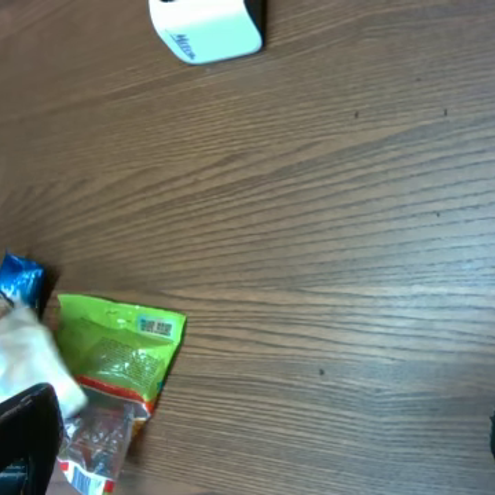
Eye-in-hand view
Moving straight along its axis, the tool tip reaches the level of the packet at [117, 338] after 0.257 m.
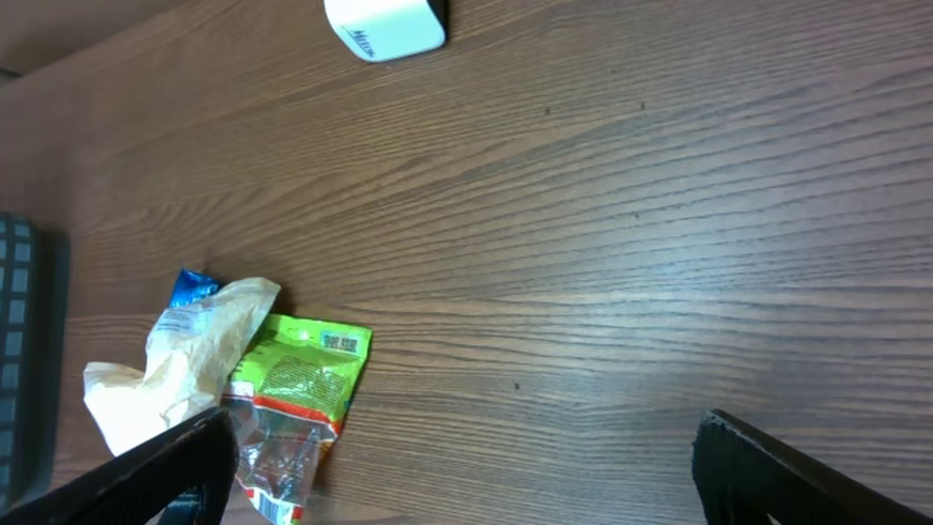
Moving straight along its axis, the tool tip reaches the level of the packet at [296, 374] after 0.244 m.
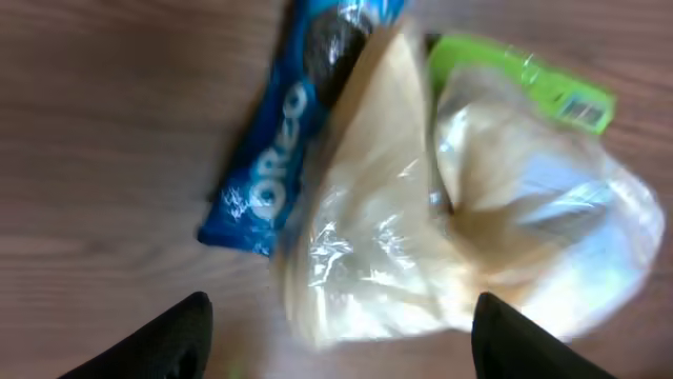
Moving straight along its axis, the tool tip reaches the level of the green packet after 0.142 m.
